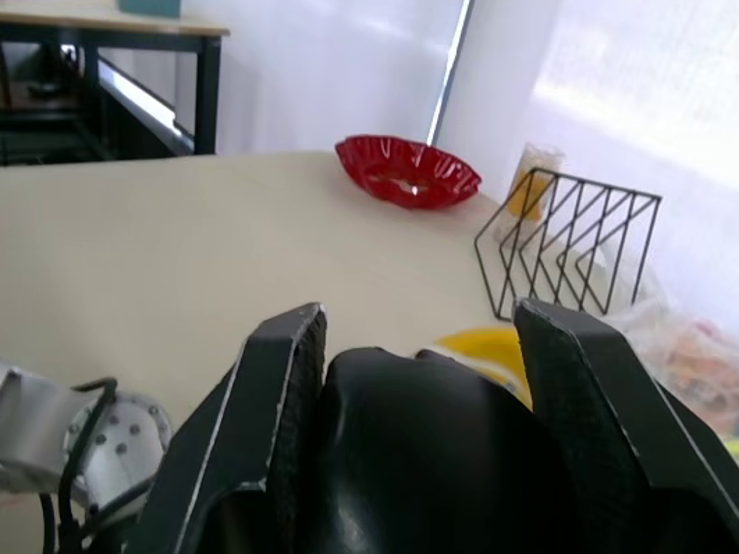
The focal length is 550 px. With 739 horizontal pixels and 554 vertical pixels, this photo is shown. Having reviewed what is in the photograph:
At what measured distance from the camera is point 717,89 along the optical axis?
714 millimetres

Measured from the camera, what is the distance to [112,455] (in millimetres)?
299

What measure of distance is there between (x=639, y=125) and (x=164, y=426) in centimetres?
76.5

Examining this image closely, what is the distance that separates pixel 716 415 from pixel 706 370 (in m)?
0.065

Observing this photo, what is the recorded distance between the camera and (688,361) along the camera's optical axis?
1.881 feet

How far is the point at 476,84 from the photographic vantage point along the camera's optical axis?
1.010m

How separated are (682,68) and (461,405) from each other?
0.840 m

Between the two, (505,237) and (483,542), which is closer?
(483,542)

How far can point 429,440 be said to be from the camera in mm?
72

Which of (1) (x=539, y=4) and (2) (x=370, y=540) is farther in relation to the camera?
(1) (x=539, y=4)

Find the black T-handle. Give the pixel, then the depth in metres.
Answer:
(408,490), 0.067 metres

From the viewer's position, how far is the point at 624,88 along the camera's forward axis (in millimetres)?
808

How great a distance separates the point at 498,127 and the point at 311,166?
350 millimetres

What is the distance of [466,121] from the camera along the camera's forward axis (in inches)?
40.77

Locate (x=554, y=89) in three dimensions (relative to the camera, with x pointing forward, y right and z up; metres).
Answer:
(0.895, 0.303, 0.306)

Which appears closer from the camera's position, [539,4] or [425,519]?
[425,519]

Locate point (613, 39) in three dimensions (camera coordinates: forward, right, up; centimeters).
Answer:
(81.3, 36.3, 35.3)

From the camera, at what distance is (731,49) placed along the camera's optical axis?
0.699 m
